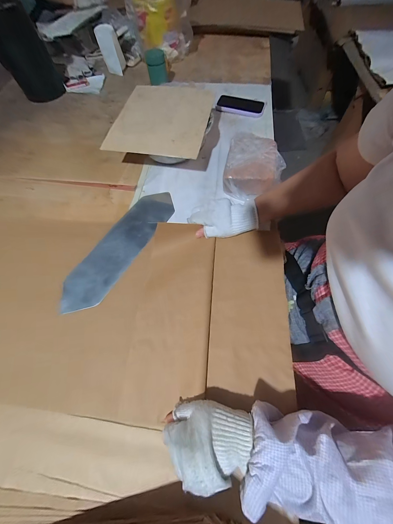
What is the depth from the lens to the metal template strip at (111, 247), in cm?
44.4
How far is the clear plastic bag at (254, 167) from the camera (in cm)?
49.1
